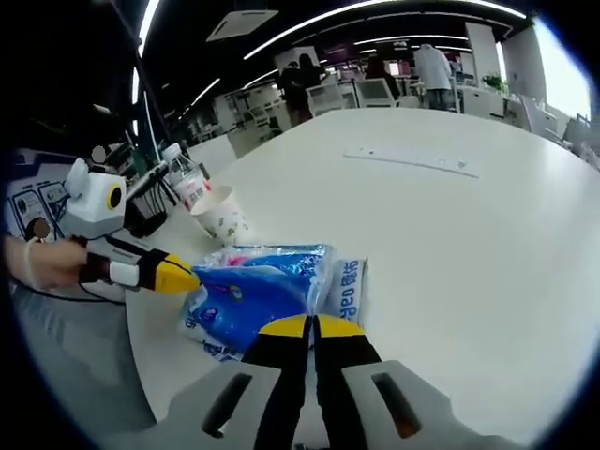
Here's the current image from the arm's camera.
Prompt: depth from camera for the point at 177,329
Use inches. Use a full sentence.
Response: The z-distance from the camera to the point at 177,329 is 7.6 in.

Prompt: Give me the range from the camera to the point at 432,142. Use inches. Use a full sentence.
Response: The camera is separated from the point at 432,142 by 14.9 in.

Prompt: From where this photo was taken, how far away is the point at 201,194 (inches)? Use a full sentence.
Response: From the viewpoint of this photo, the point at 201,194 is 11.2 in away.

